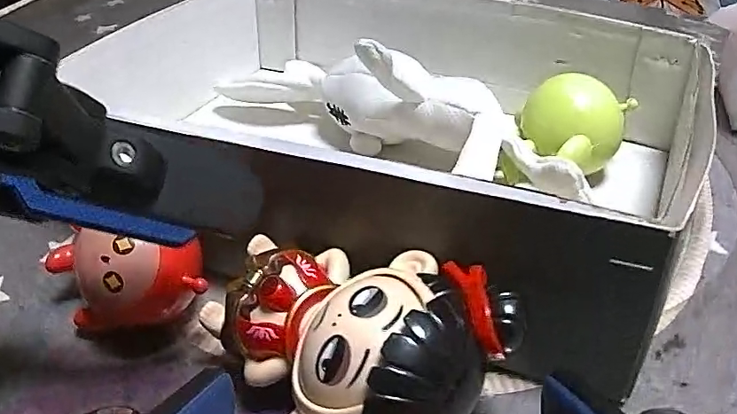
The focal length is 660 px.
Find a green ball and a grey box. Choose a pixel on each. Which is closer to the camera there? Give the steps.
Green ball: pixel (571, 109), depth ≈ 28.6 cm
Grey box: pixel (379, 217), depth ≈ 20.5 cm
Depths: 20.5 < 28.6
Closer to the camera: grey box
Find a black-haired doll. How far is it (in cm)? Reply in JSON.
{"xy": [384, 353], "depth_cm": 16.6}
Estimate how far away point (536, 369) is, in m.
0.213
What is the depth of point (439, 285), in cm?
18.7
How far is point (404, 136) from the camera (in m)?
0.313
